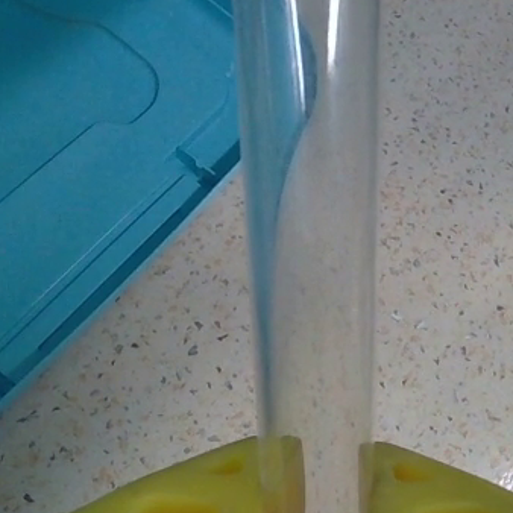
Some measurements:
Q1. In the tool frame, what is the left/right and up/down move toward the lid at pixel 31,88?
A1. left by 11.7 centimetres, up by 2.6 centimetres

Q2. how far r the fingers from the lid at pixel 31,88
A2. 21.0 centimetres

